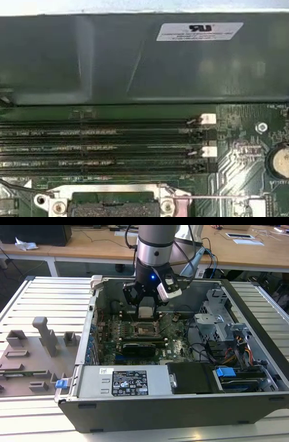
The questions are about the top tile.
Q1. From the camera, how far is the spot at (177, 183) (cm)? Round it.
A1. The spot at (177, 183) sits about 25 cm away.

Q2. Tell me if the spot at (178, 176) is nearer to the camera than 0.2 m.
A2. nope

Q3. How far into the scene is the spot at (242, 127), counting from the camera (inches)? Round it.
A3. 11 in, roughly.

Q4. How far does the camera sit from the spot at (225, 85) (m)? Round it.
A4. That's 0.24 m.

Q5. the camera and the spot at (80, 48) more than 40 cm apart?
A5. nope

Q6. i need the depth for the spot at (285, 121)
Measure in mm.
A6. 274 mm, roughly.

